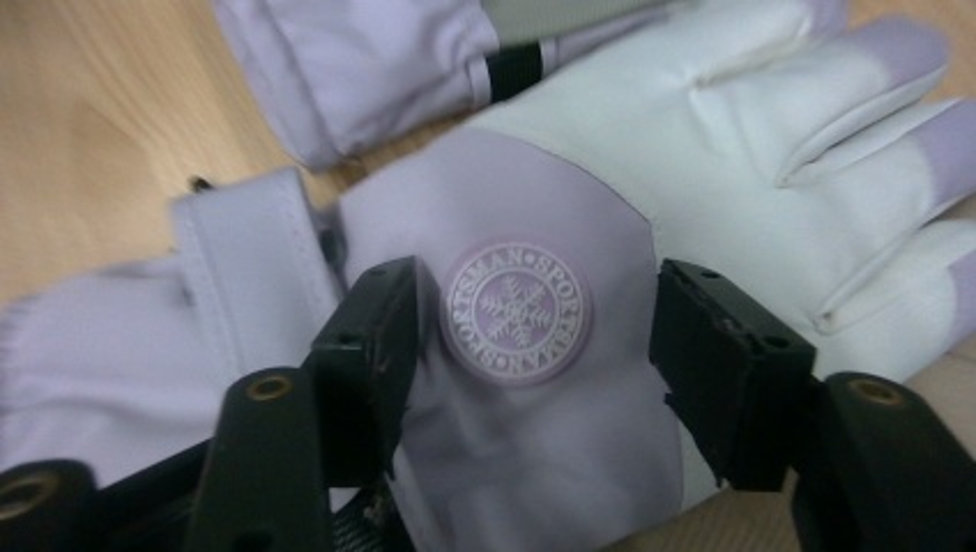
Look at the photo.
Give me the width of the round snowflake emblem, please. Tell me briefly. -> The span of the round snowflake emblem from edge to edge is 26 mm.
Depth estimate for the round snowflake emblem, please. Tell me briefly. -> The distance between the lens and the round snowflake emblem is 92 mm.
